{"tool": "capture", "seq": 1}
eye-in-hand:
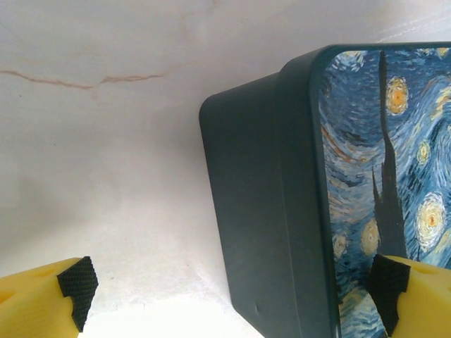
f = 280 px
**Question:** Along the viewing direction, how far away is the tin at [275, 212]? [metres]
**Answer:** around 0.099 meters

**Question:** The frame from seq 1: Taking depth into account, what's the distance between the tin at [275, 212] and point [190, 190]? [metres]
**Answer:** around 0.053 meters

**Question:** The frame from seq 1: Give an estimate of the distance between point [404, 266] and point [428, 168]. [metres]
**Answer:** around 0.051 meters

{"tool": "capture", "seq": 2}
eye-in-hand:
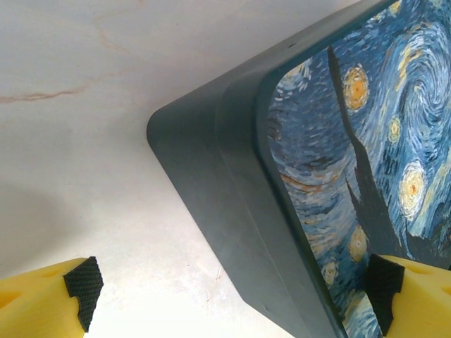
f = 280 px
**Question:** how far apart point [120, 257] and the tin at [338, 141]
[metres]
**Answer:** around 0.095 meters

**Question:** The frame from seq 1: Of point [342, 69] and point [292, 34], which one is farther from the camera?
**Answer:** point [292, 34]

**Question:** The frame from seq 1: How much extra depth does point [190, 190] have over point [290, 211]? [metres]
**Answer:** around 0.047 meters

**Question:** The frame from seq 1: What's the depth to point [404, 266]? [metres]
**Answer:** around 0.079 meters

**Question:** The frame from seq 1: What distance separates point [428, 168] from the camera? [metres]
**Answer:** around 0.109 meters

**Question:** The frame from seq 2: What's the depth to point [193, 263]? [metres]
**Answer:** around 0.134 meters

